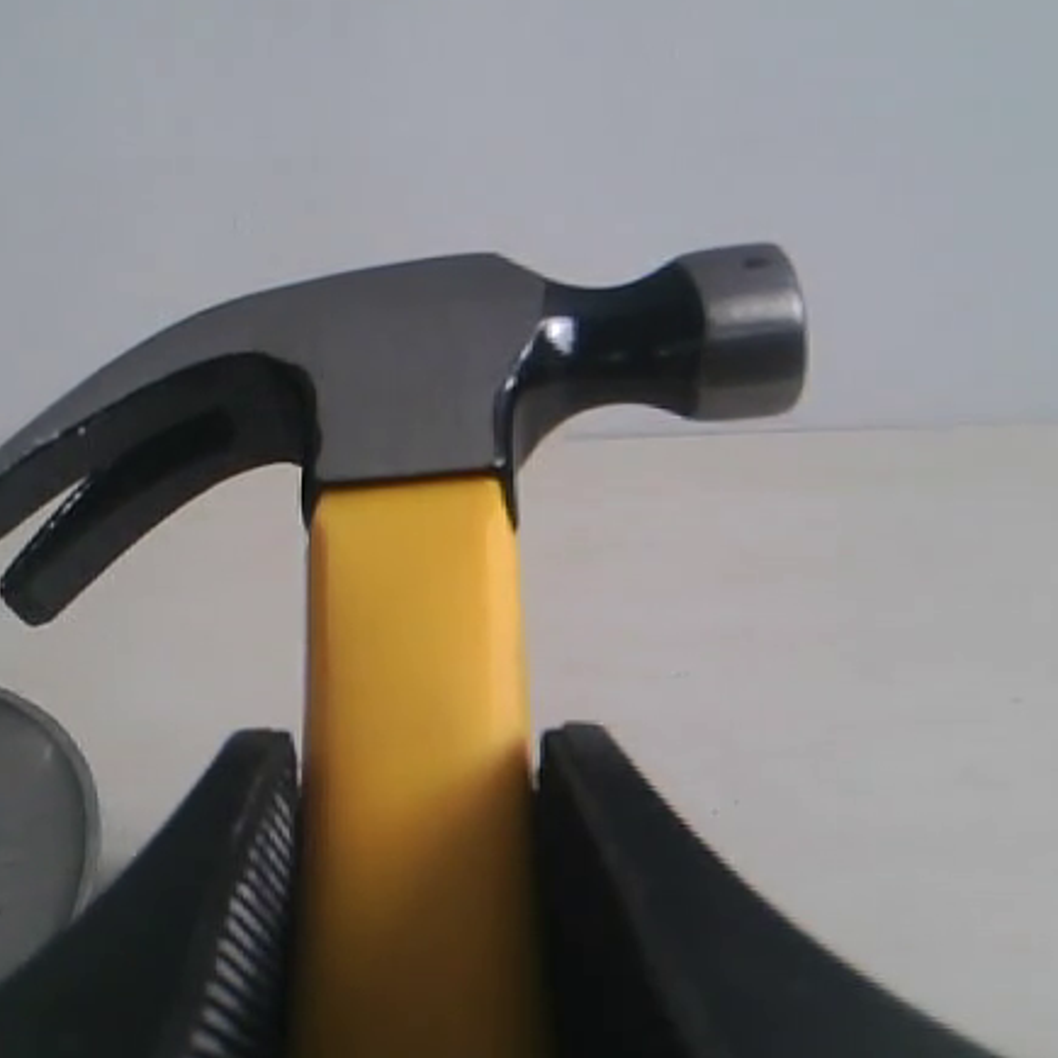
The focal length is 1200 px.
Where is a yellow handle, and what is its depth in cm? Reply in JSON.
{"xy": [421, 1013], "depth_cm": 8.9}
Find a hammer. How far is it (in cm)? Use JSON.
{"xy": [404, 380], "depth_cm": 12.0}
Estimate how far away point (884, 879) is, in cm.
39.1
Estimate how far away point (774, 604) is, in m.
0.49
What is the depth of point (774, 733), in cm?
44.3
